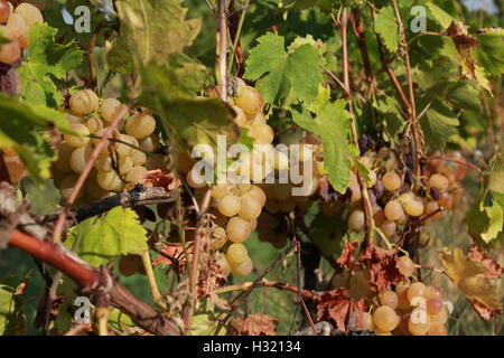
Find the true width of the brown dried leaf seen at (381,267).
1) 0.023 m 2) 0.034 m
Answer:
2
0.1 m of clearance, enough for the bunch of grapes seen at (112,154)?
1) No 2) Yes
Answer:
2
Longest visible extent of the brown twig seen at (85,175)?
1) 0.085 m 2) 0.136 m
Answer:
1
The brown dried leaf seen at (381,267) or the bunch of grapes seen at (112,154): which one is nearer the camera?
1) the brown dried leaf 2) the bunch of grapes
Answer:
2
